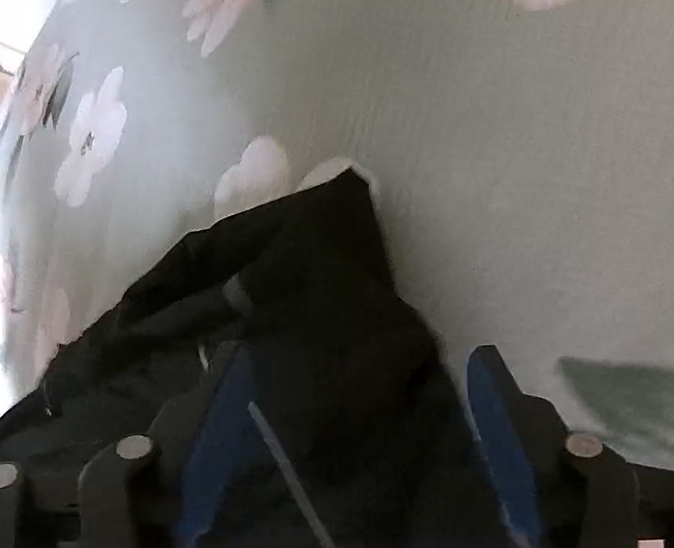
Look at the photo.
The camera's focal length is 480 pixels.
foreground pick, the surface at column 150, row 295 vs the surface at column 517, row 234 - The surface at column 517, row 234
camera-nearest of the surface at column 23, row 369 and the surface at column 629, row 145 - The surface at column 629, row 145
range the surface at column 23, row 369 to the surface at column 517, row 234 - 26 in
